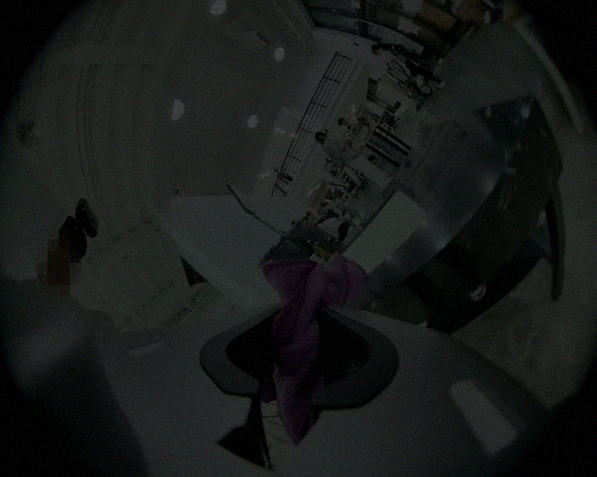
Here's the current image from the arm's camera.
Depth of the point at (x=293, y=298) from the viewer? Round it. Roughly 9 cm.
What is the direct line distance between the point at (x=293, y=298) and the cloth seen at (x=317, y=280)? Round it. Best guess: 2 cm.
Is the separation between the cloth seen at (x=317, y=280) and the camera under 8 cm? No
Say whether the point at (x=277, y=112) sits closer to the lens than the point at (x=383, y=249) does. No
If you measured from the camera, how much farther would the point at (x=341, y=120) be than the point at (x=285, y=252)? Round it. About 153 cm.
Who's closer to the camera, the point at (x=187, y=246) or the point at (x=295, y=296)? The point at (x=295, y=296), it seems.
